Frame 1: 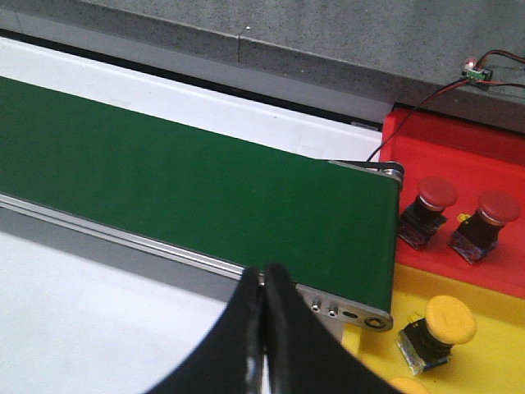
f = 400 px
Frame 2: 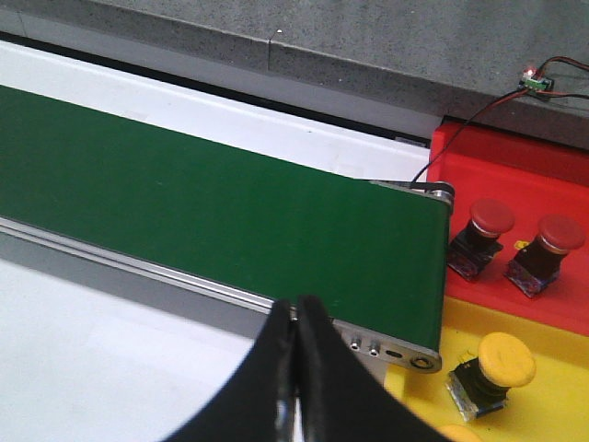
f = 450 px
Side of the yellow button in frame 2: right.
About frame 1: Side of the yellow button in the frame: right.
